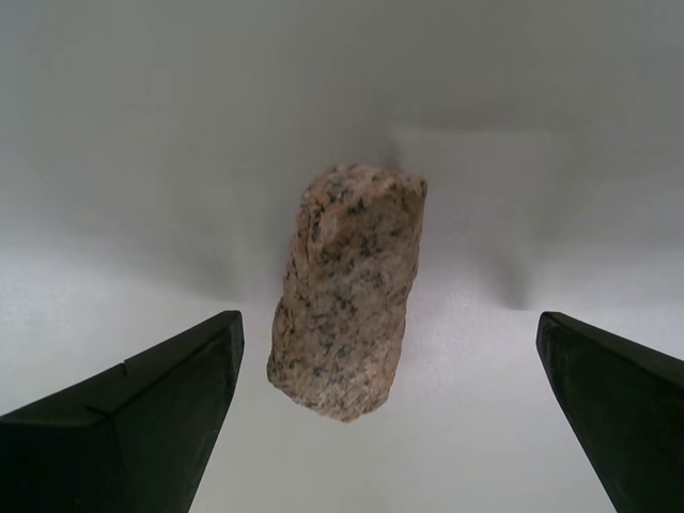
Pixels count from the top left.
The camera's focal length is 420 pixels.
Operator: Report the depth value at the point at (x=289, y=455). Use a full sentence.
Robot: In camera coordinates, the point at (x=289, y=455) has a depth of 5.6 in.
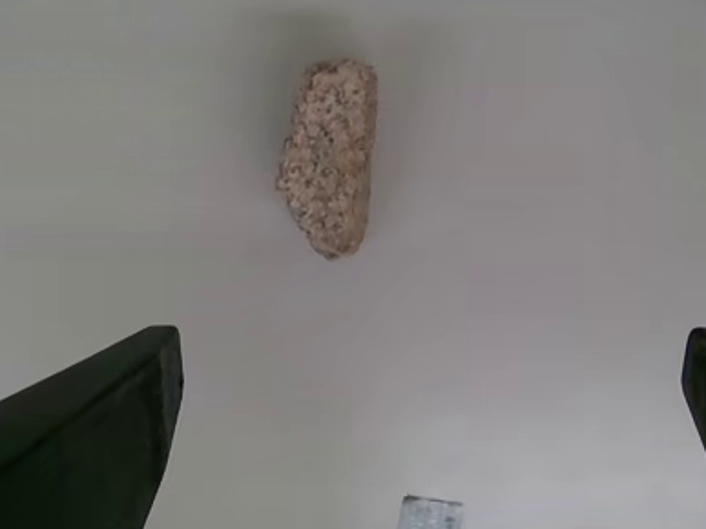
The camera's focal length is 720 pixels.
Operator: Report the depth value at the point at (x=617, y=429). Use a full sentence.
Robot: In camera coordinates, the point at (x=617, y=429) has a depth of 10.9 in.
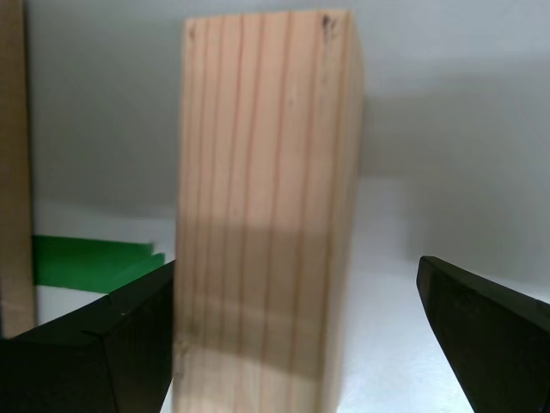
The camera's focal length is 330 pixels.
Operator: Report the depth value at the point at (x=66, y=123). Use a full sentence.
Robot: In camera coordinates, the point at (x=66, y=123) has a depth of 6.3 in.
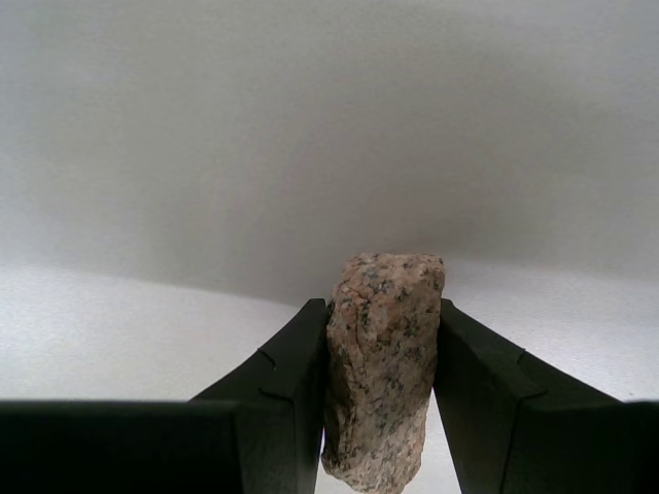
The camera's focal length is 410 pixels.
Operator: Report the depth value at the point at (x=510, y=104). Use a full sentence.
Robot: In camera coordinates, the point at (x=510, y=104) has a depth of 4.2 in.
